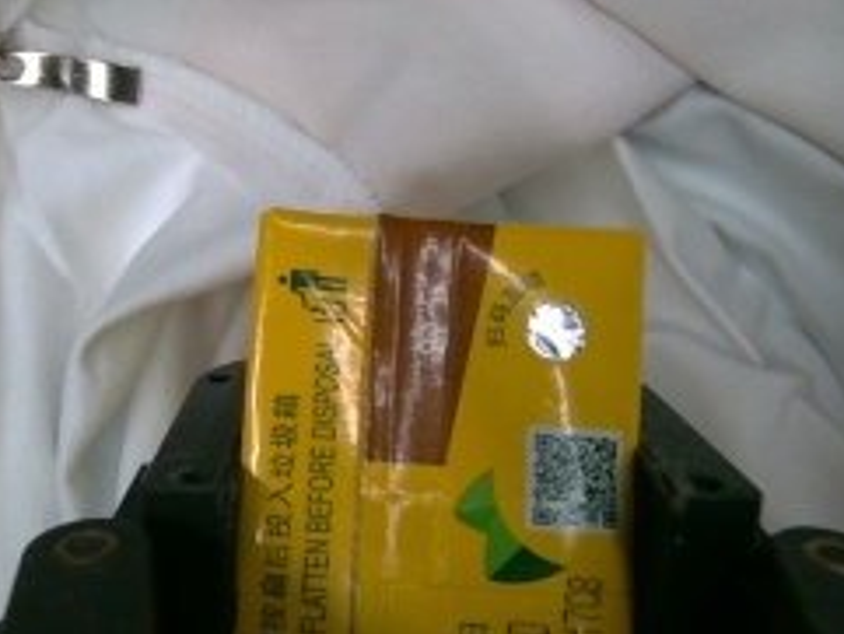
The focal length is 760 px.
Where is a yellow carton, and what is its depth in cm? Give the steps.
Location: (439, 436)
Edges: (246, 493), (628, 508)
Size in pixels = √((628 − 246)² + (508 − 493)²) = 382 px
Physical size ≈ 3.9 cm
Depth = focal length × physical size ÷ size in pixels = 760 × 3.9 ÷ 382 = 7.8 cm
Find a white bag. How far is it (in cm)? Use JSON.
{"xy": [471, 78], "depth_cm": 15.1}
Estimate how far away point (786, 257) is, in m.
0.182
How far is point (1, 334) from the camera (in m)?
0.157
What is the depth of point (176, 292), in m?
0.140
